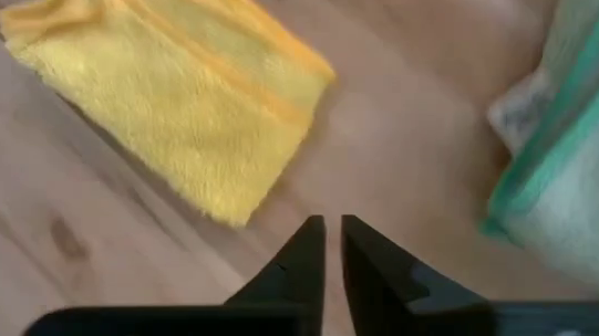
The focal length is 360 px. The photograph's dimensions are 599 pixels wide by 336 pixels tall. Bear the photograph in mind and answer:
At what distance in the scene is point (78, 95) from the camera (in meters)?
0.185

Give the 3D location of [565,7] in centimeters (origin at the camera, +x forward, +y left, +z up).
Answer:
(13.8, -10.3, 6.2)

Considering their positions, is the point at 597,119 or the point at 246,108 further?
the point at 246,108

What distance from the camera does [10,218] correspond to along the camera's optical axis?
22.9 cm

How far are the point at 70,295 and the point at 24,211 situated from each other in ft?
0.202

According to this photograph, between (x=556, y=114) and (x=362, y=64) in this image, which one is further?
(x=362, y=64)

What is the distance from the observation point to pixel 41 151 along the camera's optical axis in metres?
0.220

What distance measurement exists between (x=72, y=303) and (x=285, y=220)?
14.9 centimetres

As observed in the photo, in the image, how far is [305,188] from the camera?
17.2cm

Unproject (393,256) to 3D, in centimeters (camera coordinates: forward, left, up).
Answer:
(7.6, -2.0, -1.9)

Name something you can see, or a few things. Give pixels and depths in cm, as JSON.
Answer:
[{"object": "towel", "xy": [166, 95], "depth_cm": 18.1}]

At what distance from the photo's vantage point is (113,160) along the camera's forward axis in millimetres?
204

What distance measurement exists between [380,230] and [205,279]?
0.095 meters

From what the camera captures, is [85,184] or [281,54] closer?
[281,54]

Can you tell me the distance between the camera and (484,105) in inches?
5.88

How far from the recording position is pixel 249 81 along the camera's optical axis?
0.174m

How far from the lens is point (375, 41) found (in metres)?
0.161

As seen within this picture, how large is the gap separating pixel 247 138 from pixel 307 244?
0.103 m
